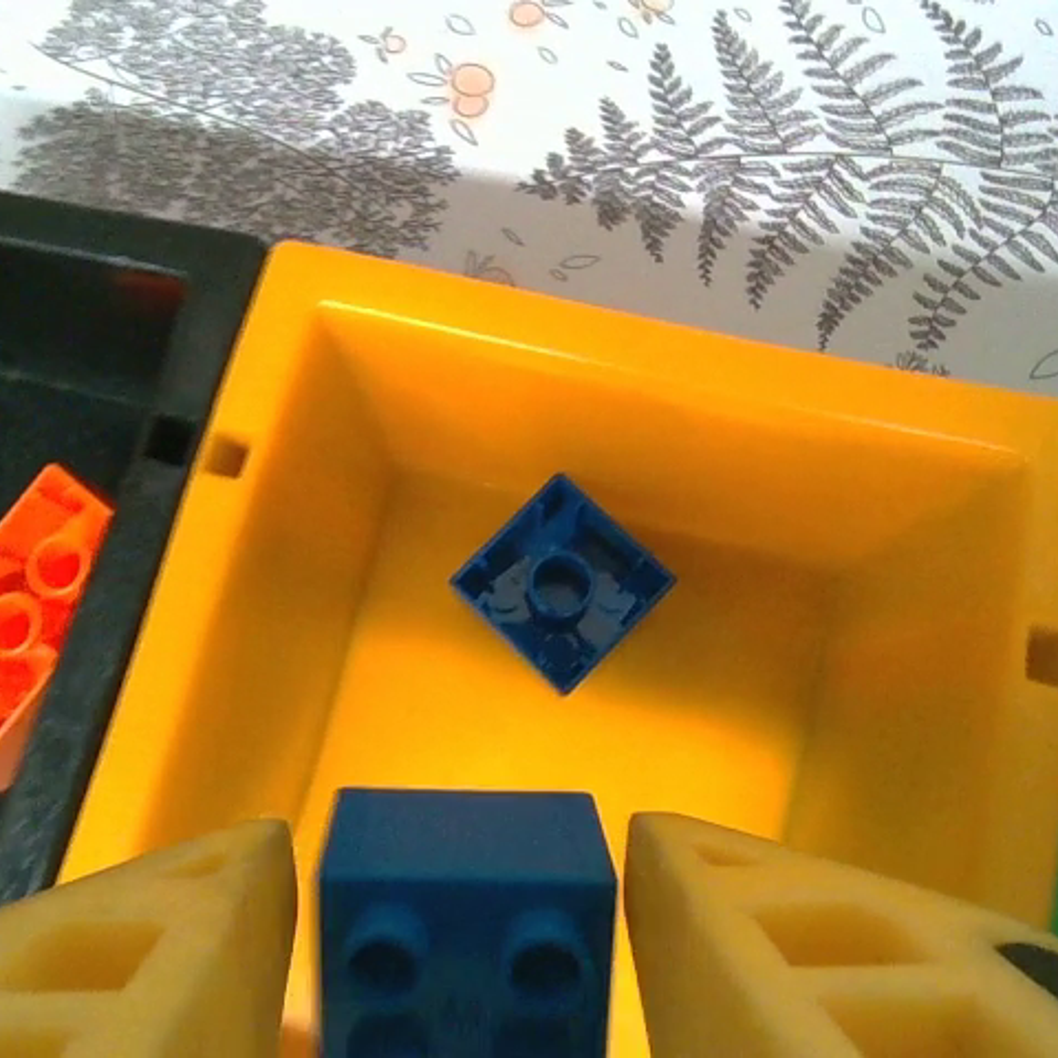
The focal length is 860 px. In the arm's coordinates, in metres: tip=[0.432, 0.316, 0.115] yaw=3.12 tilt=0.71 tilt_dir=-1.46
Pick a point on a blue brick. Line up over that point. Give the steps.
Blue brick: at (466, 902)
Going straight down, the gripper lands at: (460, 856)
Offset right in the picture ≈ 0.002 m
Offset up in the picture ≈ -0.003 m
Picture right, in the arm's axes = (cos(yaw), sin(yaw)) = (cos(3.12), sin(3.12)) = (-1.000, 0.022)
Picture up, in the arm's axes = (-sin(yaw), cos(yaw)) = (-0.022, -1.000)
Move = offset right × picture right + offset up × picture up = 0.002 × (-1.000, 0.022) + (-0.003) × (-0.022, -1.000) = (-0.002, 0.003) m
Goal = tip + move = (0.432, 0.316) + (-0.002, 0.003) = (0.430, 0.319) m
Distance to move = √((-0.002)² + 0.003²) = 0.004 m
Lined up before moving (within 0.02 m)? 0.004 < 0.02, so yes
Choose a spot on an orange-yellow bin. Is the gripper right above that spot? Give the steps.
Orange-yellow bin: at (851, 684)
Going straight down, the gripper lands at: (460, 856)
Offset right in the picture ≈ 0.066 m
Offset up in the picture ≈ 0.022 m
Picture right, in the arm's axes = (cos(yaw), sin(yaw)) = (cos(3.12), sin(3.12)) = (-1.000, 0.022)
Picture up, in the arm's axes = (-sin(yaw), cos(yaw)) = (-0.022, -1.000)
Move = offset right × picture right + offset up × picture up = 0.066 × (-1.000, 0.022) + 0.022 × (-0.022, -1.000) = (-0.066, -0.021) m
Goal = tip + move = (0.432, 0.316) + (-0.066, -0.021) = (0.366, 0.295) m
Distance to move = √((-0.066)² + (-0.021)²) = 0.069 m
Lined up (within 0.02 m)? 0.069 ≥ 0.02, so no
